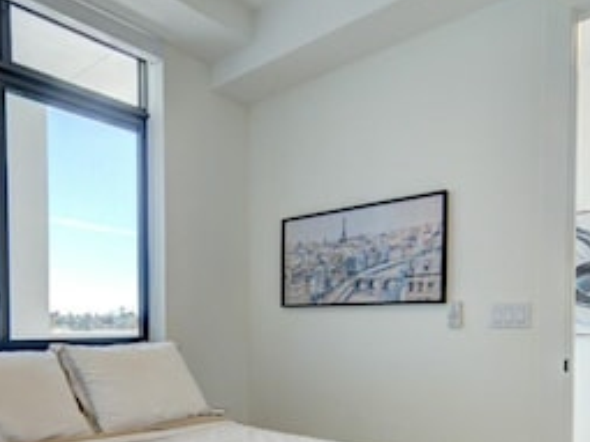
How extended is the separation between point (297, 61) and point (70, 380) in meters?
2.23

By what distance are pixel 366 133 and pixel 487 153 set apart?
70 cm

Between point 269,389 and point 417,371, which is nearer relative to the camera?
point 417,371

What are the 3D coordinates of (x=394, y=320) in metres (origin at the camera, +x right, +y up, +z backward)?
(0.52, -0.58, -3.11)

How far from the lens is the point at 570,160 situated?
2700 millimetres

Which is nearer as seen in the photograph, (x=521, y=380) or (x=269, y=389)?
(x=521, y=380)

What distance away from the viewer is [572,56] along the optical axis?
110 inches

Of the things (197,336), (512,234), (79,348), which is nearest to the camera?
(79,348)

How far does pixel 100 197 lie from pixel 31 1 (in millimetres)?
1022

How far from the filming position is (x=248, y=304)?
3770 mm

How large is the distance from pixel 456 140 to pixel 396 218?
1.57ft

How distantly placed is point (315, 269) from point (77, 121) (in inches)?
65.0

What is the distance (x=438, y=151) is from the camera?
3.10 m

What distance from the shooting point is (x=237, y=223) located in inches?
149

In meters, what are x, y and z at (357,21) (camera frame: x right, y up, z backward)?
(0.26, 0.95, -3.03)

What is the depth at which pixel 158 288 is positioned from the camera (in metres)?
3.19

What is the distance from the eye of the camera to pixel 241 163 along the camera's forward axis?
3905 millimetres

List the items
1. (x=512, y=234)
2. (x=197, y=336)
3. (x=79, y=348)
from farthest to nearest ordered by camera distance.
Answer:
(x=197, y=336) > (x=512, y=234) > (x=79, y=348)

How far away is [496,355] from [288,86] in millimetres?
2083

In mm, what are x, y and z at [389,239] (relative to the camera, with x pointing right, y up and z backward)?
(486, -140, -3179)

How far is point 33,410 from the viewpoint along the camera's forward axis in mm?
1846

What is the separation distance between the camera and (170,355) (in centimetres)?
256

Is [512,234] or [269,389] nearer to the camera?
[512,234]
